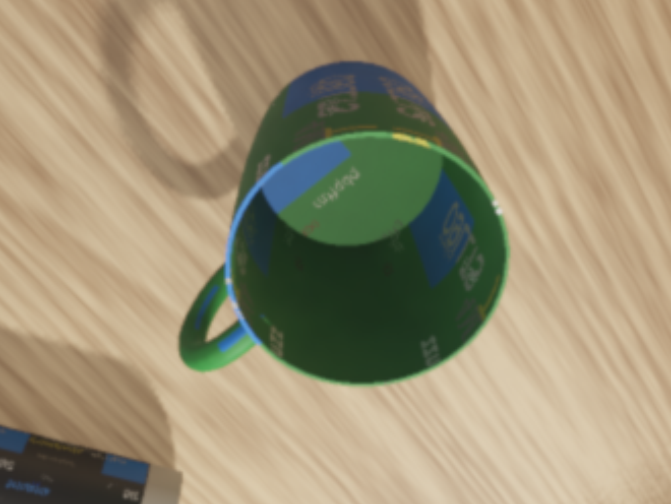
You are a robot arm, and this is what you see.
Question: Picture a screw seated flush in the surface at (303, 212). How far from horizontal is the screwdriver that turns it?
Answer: ~90°

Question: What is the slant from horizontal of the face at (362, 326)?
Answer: ~88°

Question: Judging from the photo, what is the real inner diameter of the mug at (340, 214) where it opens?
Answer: ~3 inches

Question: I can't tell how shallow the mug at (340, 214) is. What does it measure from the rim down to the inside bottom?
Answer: ~4 inches

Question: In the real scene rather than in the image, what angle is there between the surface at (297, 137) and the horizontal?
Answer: ~90°

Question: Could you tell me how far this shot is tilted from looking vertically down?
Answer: ~26°

